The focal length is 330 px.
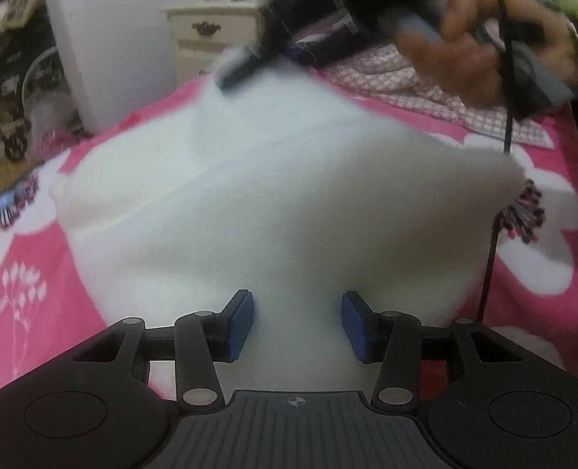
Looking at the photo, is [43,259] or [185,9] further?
[185,9]

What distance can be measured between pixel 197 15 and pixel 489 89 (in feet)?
3.370

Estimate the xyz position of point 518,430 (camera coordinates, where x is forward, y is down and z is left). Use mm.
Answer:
(44, 38, -44)

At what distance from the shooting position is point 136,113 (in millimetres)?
437

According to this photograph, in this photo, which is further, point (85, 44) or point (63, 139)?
point (63, 139)

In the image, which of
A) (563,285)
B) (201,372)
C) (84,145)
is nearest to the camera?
(201,372)

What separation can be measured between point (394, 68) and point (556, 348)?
397 millimetres

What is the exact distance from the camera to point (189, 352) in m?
0.081

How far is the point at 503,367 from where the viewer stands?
0.063 metres

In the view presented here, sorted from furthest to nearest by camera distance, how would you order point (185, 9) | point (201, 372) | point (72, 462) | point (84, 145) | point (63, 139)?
point (63, 139), point (185, 9), point (84, 145), point (201, 372), point (72, 462)

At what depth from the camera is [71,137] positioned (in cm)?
117.4

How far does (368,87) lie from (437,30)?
29.8cm

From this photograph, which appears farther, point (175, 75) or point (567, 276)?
point (175, 75)

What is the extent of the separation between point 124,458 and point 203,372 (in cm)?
3.1

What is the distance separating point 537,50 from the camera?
118mm

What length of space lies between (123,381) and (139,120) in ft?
1.443

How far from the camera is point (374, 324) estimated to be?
10.4 centimetres

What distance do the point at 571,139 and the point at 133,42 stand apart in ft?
4.555

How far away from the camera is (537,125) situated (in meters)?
0.348

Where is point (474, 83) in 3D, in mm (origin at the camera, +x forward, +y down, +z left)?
(151, -84, -104)

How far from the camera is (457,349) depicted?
7.7 cm

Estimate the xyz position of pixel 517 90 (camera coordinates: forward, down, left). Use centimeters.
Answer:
(13.4, -7.6, -12.1)

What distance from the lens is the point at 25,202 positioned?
1.012 ft
